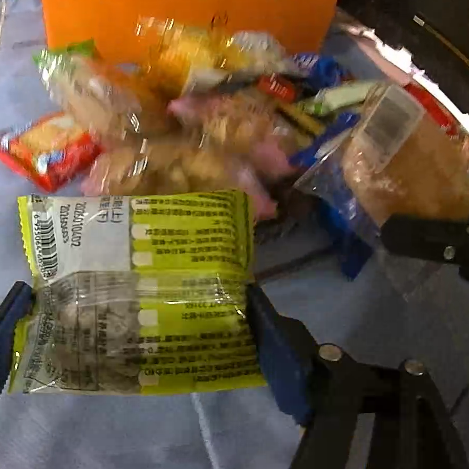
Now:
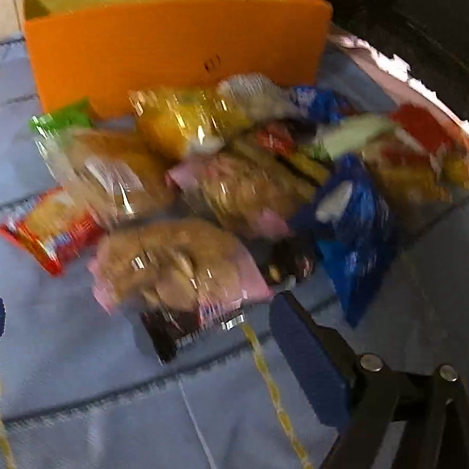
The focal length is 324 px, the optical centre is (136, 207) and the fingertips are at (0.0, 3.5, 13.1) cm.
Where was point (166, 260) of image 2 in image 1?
[162, 170]
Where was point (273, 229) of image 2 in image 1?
[272, 164]
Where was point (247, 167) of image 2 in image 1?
[248, 108]
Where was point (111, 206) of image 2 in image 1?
[109, 121]
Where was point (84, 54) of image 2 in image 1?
out of view
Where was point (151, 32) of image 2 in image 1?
out of view
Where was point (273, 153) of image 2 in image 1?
[274, 105]
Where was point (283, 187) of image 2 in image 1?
[283, 130]
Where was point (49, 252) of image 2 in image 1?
[40, 168]
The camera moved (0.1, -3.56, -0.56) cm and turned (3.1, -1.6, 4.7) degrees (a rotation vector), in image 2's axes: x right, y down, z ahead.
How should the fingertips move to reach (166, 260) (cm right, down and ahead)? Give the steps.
In image 1: (162, 170)
Lens distortion: small
With the camera's turn undone = (162, 170) rotated by (-3.1, 1.6, -4.7) degrees = (169, 185)
Disparity in y = 185 - 260 = -75 px
Pixels from centre = 185 - 207 = -22 px
Depth = (focal length * move down - pixels from centre * move ahead) / disparity = (324 * (-3.56) - (-22) * (-0.56)) / (-75) = (-1153.44 - 12.32) / (-75) = -1165.76 / (-75) = 15.5 cm
Right of the camera = (x - centre x) * depth / focal length = (166 - 136) * 15.5 / 324 = 1.4 cm
Down from the camera = (y - centre y) * depth / focal length = (260 - 207) * 15.5 / 324 = 2.5 cm
From the fingertips = (right, down, depth) - fingertips = (1.4, 2.5, 15.5) - (0.0, 3.5, 13.1) = (1.4, -1.0, 2.4) cm
Would closing now pinch that exact spot? no
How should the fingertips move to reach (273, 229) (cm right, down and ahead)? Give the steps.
In image 1: (272, 164)
Lens distortion: too large to triangulate
Estimated depth ≈ 17.4 cm
Right of the camera ≈ 7.9 cm
Down from the camera ≈ 1.3 cm
From the fingertips = (right, down, depth) - fingertips = (7.9, 1.3, 17.4) - (0.0, 3.5, 13.1) = (7.9, -2.2, 4.3) cm
Would closing now pinch that exact spot? no
